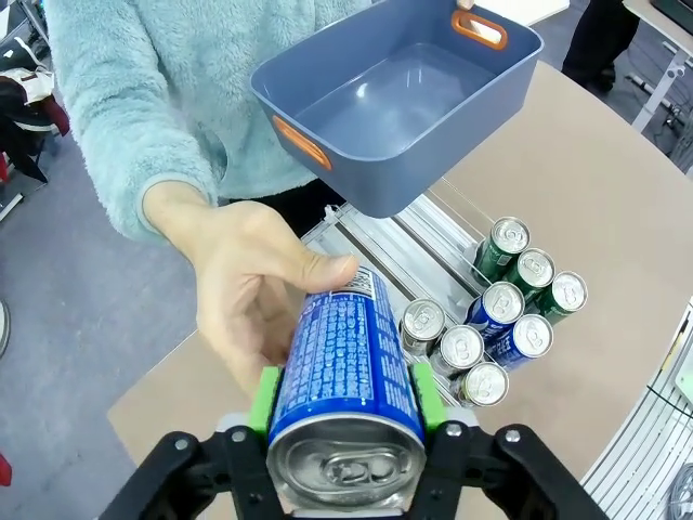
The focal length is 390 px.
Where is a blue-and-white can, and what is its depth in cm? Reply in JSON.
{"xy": [348, 450], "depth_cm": 10.0}
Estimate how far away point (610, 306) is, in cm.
55.4
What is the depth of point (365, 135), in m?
0.414
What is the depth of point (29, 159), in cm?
173.9
